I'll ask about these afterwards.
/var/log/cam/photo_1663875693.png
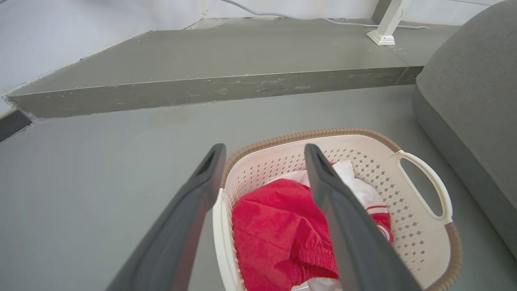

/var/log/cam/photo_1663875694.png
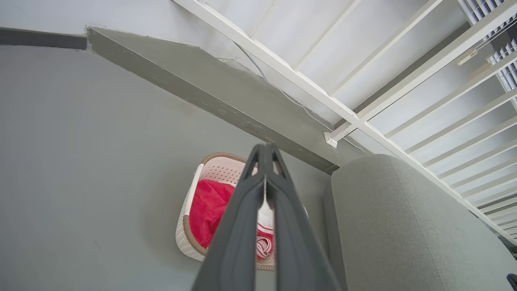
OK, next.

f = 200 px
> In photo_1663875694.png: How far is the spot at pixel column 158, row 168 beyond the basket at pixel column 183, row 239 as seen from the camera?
15.4 cm
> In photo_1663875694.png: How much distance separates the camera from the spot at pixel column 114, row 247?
37.4 cm
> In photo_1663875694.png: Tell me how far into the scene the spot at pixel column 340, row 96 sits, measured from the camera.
109.7 cm
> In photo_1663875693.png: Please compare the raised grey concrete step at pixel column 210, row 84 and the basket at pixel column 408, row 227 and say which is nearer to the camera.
the basket
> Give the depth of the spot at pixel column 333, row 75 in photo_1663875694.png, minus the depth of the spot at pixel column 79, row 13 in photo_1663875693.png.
60.3 cm
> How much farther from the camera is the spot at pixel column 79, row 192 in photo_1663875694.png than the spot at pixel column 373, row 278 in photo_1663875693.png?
33.8 cm
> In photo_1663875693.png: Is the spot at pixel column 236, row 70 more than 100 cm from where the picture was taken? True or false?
false
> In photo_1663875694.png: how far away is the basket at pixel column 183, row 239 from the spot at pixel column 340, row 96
103.9 cm
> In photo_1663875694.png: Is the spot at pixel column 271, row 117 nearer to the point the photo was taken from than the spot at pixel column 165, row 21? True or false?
false
